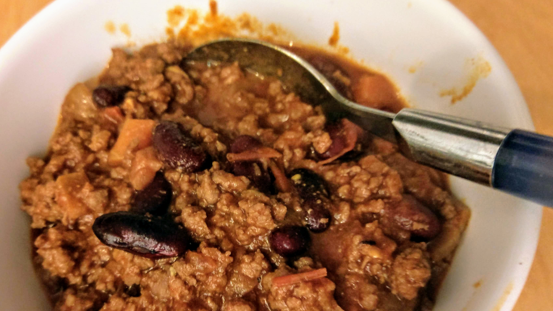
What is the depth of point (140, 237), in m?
0.112
